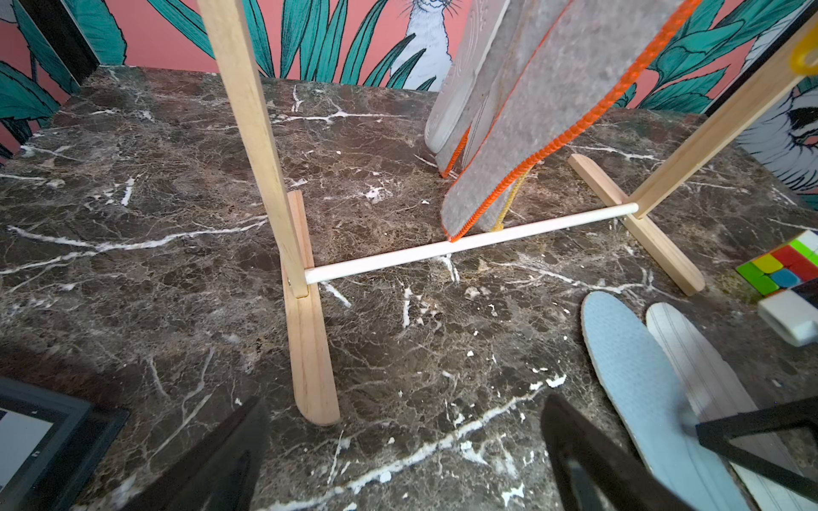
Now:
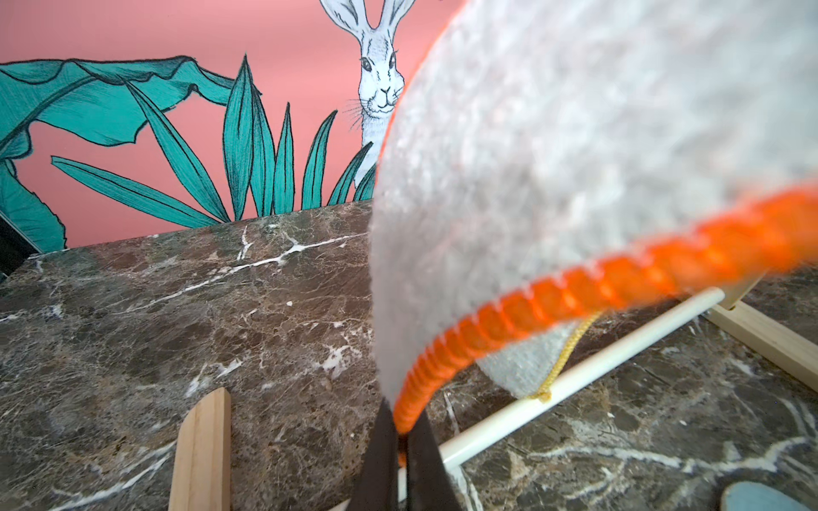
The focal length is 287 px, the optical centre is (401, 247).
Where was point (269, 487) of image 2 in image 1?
[335, 247]
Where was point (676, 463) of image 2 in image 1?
[570, 281]
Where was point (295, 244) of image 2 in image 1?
[340, 110]
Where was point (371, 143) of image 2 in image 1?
[414, 35]
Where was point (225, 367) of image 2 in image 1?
[295, 181]
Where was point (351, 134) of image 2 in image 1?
[399, 21]
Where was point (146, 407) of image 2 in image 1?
[243, 193]
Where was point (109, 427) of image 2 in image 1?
[220, 198]
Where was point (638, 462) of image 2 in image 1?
[550, 276]
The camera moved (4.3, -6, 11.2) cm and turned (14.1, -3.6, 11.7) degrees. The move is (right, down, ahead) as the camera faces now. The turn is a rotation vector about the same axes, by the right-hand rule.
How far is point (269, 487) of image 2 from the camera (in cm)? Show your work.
Match in image 1: (335, 247)
Lens distortion: small, but non-square pixels can throw off triangulation
Estimated depth: about 18.6 cm
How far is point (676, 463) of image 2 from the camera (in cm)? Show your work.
Match in image 1: (570, 281)
Lens distortion: small, but non-square pixels can throw off triangulation
Estimated depth: about 18.3 cm
